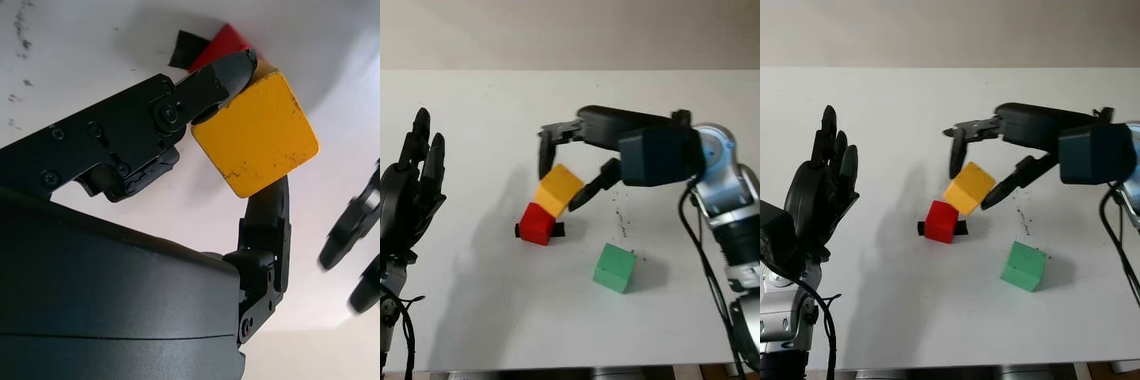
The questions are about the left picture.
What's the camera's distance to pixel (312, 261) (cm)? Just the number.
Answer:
51.8
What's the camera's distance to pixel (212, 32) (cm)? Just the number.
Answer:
23.7
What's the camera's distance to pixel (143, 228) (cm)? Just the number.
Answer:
39.7
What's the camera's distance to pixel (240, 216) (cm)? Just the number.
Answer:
40.4
